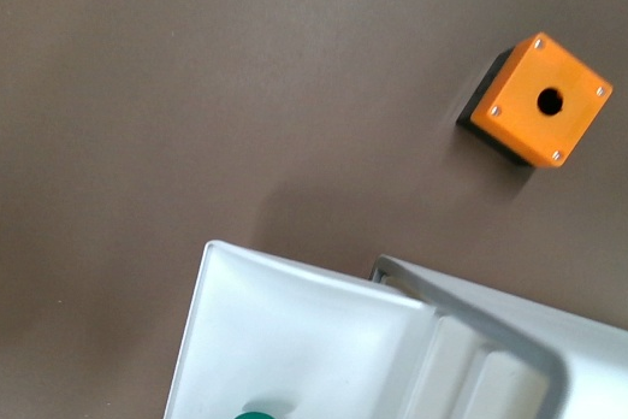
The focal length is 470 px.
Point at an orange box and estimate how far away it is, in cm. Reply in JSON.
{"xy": [538, 98], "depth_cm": 36.0}
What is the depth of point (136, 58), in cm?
38.9
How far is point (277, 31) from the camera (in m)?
0.39
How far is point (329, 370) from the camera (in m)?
0.37
